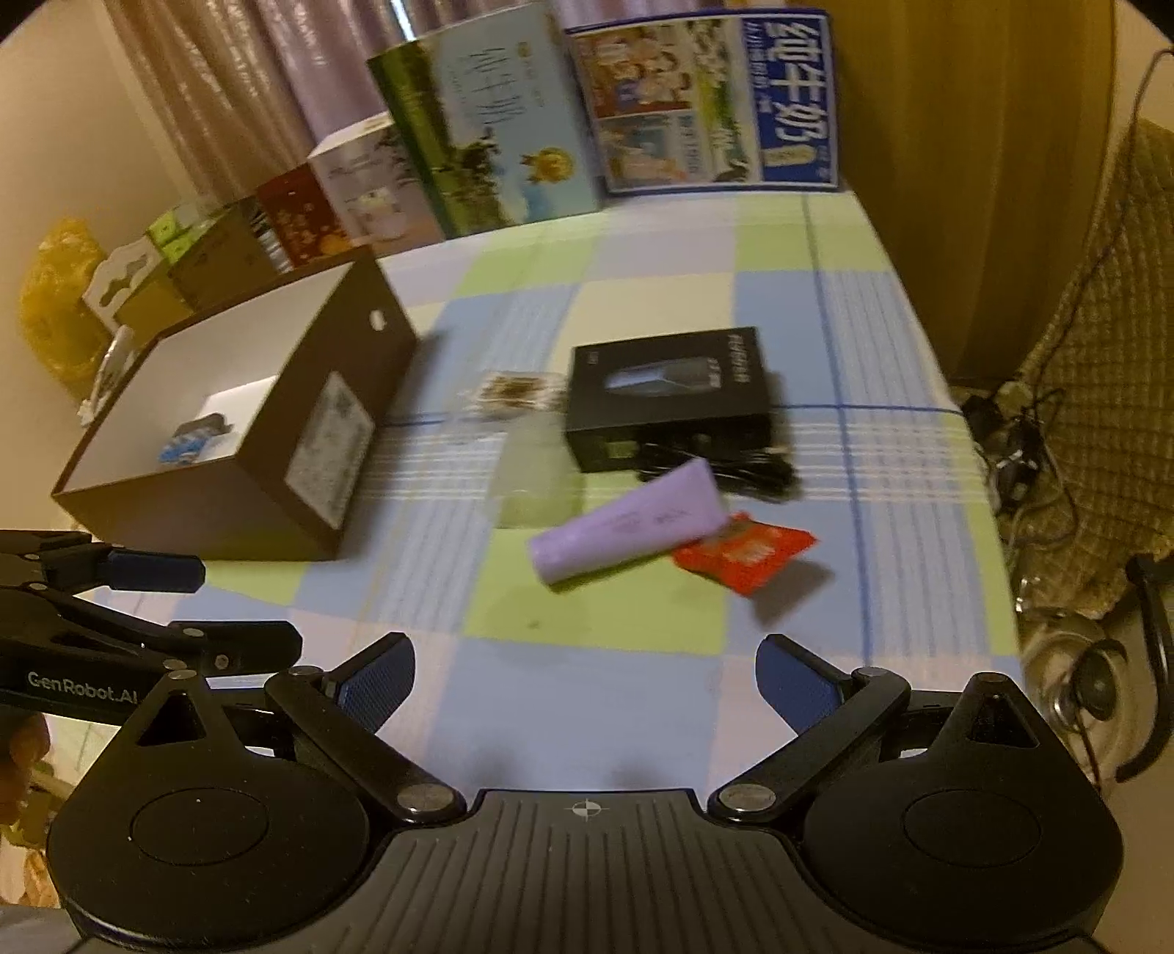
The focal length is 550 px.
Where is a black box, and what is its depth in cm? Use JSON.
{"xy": [695, 392], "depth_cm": 31.4}
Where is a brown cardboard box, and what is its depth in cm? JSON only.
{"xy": [226, 263], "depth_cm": 110.6}
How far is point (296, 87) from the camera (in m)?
1.095
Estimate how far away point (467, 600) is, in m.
0.318
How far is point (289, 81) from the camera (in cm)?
107.6
